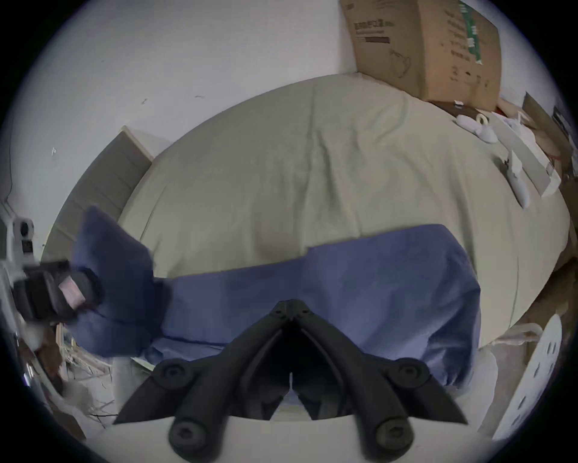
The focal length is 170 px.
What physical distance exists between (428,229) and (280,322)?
0.550 ft

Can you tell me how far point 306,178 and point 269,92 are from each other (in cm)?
78.6

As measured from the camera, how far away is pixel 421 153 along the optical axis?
0.728 ft

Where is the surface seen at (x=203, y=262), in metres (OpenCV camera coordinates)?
(-0.136, 0.050, 0.250)

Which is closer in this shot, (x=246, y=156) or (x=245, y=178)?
(x=245, y=178)

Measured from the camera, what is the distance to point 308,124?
1.195ft

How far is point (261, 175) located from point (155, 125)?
114.1 cm

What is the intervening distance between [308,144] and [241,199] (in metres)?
0.17

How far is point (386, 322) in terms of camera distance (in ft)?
0.38

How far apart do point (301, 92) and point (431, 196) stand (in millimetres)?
656

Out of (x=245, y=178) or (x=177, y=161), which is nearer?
(x=245, y=178)

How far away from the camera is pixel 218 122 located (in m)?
0.67

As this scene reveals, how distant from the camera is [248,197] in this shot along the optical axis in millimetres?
288

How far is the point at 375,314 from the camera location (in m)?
0.12

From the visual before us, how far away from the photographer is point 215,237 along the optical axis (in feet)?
0.88

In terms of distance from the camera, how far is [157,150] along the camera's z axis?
0.93m

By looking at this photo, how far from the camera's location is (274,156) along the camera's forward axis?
1.082 feet

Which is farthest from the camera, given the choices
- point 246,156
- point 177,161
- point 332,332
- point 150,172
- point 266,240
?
point 150,172

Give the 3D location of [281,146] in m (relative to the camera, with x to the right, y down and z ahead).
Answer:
(-0.016, -0.187, 0.344)

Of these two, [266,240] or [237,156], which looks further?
[237,156]

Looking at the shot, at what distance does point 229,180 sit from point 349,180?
0.794ft

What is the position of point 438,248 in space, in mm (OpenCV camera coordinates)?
(144, 16, 123)

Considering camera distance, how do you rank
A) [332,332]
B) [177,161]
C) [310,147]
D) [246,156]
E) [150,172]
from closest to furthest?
[332,332] → [310,147] → [246,156] → [177,161] → [150,172]
